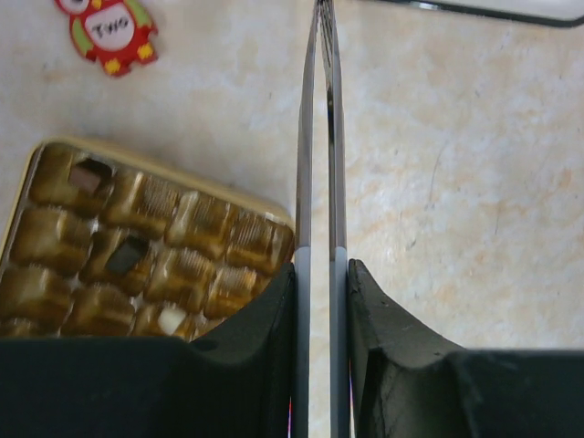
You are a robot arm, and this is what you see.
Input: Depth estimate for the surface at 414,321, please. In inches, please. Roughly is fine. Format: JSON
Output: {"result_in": 3}
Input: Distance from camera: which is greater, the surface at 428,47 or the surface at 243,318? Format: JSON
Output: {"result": "surface at 428,47"}
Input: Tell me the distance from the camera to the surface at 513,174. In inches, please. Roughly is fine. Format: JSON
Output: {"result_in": 14}
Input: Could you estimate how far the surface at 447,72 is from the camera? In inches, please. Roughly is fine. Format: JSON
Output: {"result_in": 13}
